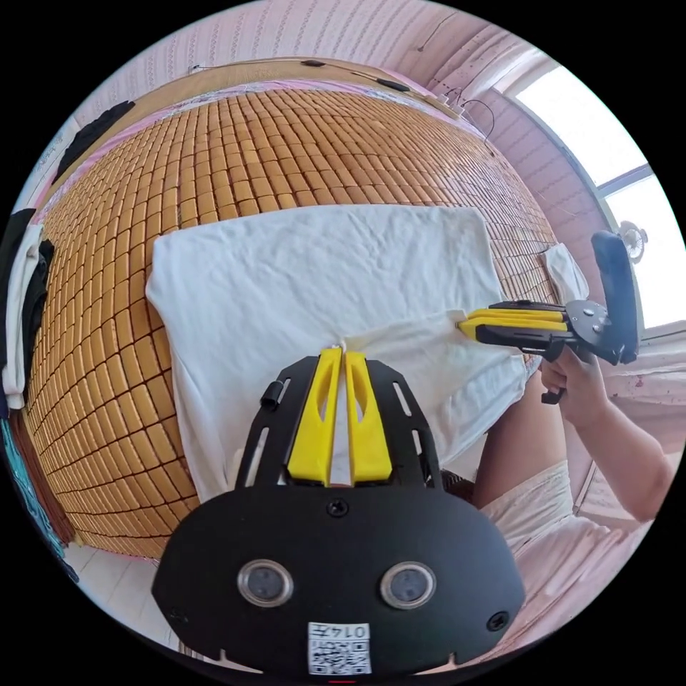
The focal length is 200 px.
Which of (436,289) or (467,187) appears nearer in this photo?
(436,289)

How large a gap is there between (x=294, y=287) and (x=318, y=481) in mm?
160

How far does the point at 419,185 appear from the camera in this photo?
0.256 metres

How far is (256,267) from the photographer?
166 millimetres

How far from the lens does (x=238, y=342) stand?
0.491 ft

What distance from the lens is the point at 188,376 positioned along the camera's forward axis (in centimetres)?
12.7

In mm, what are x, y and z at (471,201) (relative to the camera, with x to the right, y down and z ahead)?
(256, -307, 300)

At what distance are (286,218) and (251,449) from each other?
21.4 cm

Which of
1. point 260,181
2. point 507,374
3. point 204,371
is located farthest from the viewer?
point 507,374

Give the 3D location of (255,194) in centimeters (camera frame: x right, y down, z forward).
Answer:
(-10.8, -18.2, 18.0)

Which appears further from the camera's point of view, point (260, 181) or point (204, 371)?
point (260, 181)

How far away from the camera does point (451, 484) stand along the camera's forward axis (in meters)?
0.395

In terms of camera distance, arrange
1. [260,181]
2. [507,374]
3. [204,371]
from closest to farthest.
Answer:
[204,371] → [260,181] → [507,374]

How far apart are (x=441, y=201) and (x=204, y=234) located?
13.81 inches

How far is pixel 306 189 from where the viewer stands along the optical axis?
0.199 metres

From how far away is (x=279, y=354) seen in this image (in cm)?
16.3

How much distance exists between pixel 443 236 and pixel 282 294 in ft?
0.770

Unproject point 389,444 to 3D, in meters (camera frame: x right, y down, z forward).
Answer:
(0.015, 0.035, 0.068)

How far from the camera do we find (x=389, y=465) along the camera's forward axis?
61 millimetres

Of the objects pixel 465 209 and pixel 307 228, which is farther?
pixel 465 209

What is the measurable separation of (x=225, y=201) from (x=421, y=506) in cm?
29.6

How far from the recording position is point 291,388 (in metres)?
0.089

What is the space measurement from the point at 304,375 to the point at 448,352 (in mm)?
182
